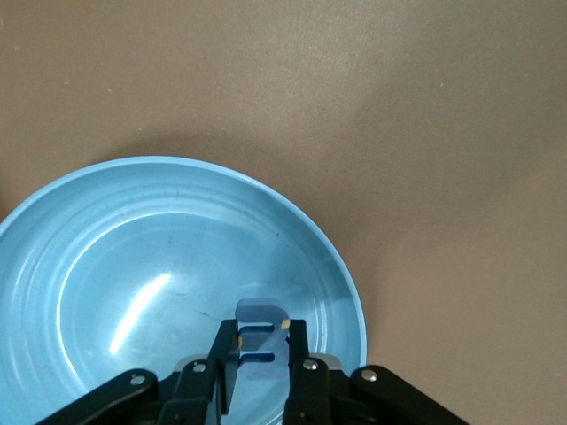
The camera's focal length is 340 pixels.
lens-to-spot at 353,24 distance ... 169 millimeters
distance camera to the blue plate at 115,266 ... 184 millimeters
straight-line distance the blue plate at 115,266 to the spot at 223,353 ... 92 millimeters
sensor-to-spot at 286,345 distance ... 148 millimeters
